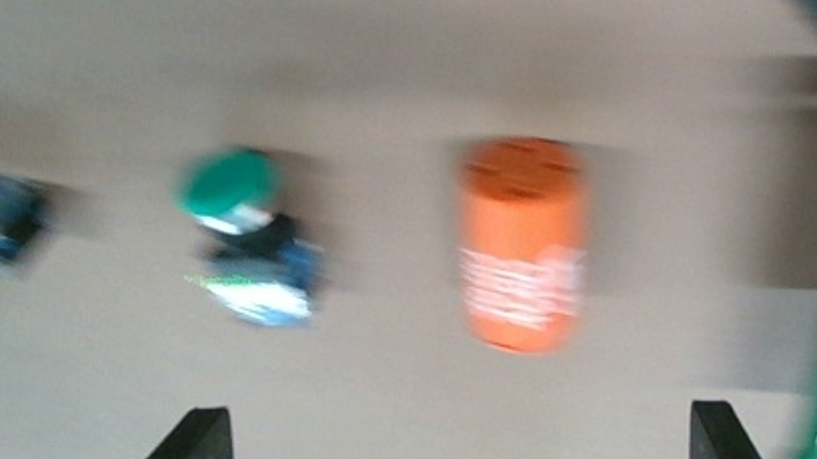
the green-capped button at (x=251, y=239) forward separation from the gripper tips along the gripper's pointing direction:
161mm
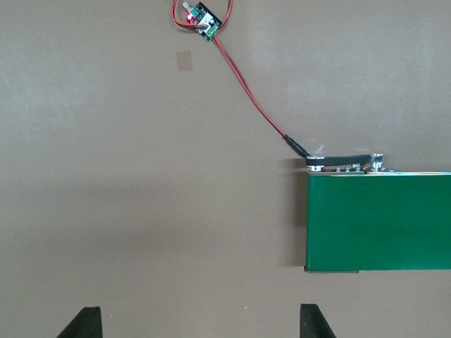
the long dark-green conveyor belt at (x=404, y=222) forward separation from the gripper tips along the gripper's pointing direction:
335mm
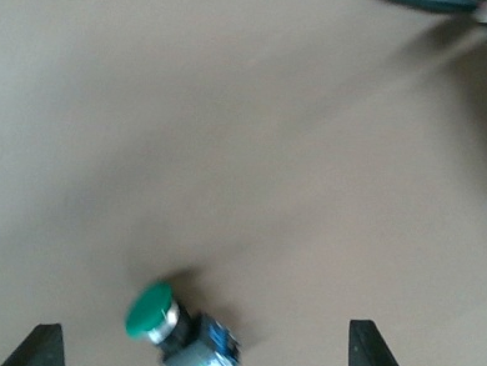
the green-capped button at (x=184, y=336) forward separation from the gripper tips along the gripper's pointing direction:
138mm
